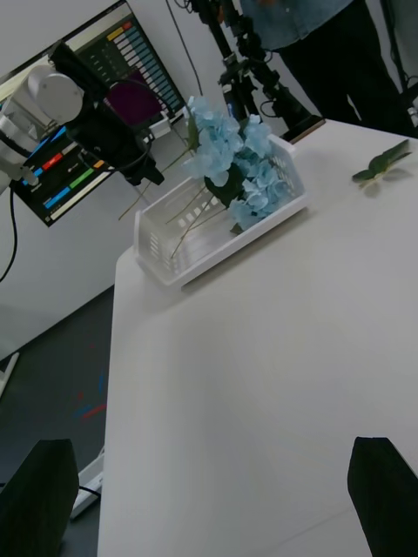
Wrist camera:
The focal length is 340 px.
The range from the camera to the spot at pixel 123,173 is 0.63 metres.
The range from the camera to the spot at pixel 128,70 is 1.92 metres.
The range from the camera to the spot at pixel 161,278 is 0.69 metres.
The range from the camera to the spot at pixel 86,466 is 1.49 metres.
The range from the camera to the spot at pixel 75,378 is 2.22 metres.
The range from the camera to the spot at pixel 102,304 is 2.76 metres.
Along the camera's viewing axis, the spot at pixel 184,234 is 0.88 metres out.
